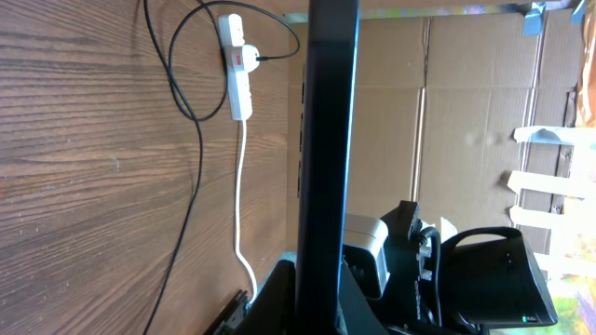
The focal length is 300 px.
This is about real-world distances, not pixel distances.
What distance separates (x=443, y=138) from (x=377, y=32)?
0.40 meters

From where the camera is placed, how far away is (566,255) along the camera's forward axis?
923 millimetres

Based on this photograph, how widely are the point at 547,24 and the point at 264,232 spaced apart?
100.0 centimetres

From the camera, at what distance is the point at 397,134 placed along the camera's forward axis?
3.237 ft

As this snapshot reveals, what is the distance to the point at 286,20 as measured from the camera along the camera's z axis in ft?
3.21

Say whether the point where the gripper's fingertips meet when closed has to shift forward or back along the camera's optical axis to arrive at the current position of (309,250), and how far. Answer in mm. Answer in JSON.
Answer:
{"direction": "back", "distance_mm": 41}

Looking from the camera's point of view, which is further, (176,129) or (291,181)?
(291,181)

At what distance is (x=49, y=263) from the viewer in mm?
289

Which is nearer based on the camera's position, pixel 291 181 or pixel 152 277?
pixel 152 277

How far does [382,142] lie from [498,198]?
39.9cm

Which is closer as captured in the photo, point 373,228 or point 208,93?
point 373,228

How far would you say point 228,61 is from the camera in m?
0.59

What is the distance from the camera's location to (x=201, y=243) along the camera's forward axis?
1.814 ft

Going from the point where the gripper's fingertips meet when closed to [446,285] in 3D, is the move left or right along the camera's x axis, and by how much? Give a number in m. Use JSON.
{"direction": "right", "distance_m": 0.111}

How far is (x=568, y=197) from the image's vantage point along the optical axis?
2.946 ft

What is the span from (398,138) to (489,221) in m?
0.39

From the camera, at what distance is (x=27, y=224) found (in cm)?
26.9

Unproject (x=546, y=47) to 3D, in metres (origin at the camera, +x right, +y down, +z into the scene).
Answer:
(0.708, -0.344, 0.858)

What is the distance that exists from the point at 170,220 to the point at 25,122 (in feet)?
0.79

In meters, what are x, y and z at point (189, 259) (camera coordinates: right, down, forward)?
(-0.188, 0.157, 0.519)

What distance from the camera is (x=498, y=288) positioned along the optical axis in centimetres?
20.6

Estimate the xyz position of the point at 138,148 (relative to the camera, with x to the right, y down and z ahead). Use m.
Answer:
(-0.208, -0.025, 0.391)

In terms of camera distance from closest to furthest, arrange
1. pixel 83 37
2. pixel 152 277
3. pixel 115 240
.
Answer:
1. pixel 83 37
2. pixel 115 240
3. pixel 152 277

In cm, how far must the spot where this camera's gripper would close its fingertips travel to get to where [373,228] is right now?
7.7

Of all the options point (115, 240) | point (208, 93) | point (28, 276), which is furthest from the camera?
point (208, 93)

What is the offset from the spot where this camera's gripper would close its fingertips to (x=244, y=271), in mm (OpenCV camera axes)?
(-135, 224, 660)

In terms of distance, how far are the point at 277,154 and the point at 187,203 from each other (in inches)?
19.29
